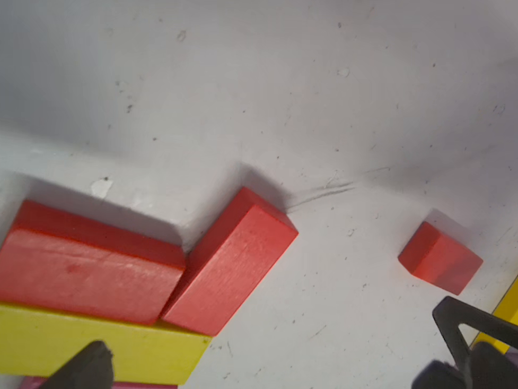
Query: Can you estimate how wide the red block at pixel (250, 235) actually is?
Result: 3.2 cm.
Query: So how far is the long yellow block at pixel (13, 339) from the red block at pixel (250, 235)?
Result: 8.9 cm.
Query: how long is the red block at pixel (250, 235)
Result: 6.3 cm.
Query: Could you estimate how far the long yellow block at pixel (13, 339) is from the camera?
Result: 12.6 cm.
